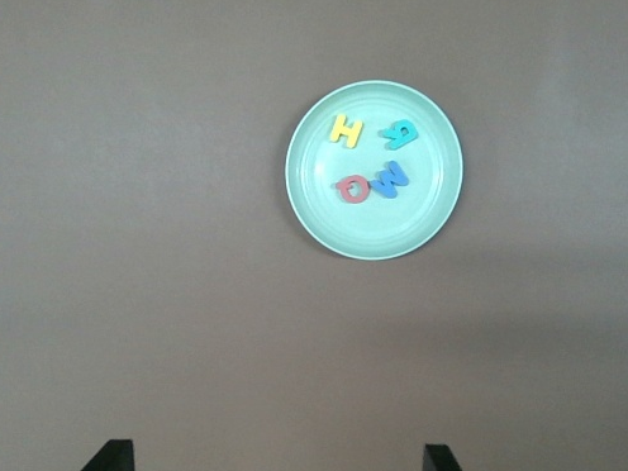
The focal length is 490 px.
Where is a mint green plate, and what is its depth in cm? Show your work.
Position in the image: (376, 233)
Edges: (374, 80), (374, 260)
Size in the image = 260 - 80 = 180 px
True size ≈ 20.0 cm
Depth = focal length × true size / size in the image = 490 × 20.0 / 180 = 54.4 cm
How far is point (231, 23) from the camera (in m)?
0.557
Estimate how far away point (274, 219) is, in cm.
59.3
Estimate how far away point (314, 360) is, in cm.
62.1
